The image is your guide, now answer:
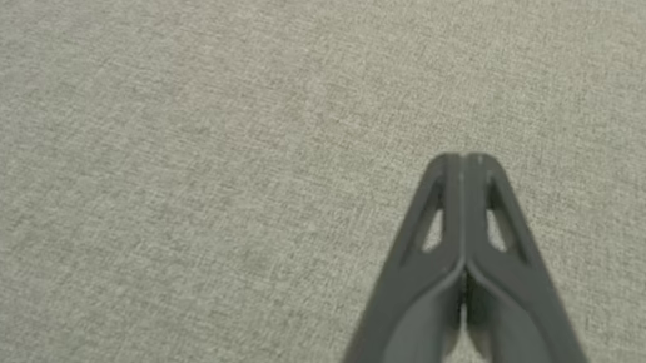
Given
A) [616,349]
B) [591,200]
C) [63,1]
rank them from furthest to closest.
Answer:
[63,1] > [591,200] > [616,349]

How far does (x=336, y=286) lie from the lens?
0.574 ft

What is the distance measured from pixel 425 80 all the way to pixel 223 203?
90 mm

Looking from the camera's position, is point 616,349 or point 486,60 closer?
point 616,349

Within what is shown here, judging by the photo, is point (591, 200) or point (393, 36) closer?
point (591, 200)

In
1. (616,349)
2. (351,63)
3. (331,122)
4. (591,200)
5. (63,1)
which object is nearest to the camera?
(616,349)

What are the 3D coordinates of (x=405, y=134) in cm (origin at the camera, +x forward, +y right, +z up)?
(21.1, 2.9, 1.7)

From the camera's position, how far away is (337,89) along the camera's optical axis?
0.226 m

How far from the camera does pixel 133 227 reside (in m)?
0.187

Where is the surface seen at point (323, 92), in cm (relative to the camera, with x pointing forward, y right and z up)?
(22.5, 0.1, 3.3)

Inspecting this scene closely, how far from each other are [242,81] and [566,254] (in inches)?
5.05

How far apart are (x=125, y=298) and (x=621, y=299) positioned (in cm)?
14.0

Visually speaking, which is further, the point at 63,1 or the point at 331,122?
the point at 63,1

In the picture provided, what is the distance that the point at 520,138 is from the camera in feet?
0.695

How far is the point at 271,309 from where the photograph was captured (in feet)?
0.562

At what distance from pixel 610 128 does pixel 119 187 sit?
0.171m

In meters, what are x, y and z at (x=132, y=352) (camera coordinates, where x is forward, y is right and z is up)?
(0.165, -0.046, -0.042)

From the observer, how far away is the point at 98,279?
17.7cm

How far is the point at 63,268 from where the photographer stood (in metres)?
0.179

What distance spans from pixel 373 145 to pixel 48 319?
10.5 cm

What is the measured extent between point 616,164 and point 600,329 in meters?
0.067

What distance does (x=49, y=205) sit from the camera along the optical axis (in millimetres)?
192

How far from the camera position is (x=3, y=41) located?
241mm
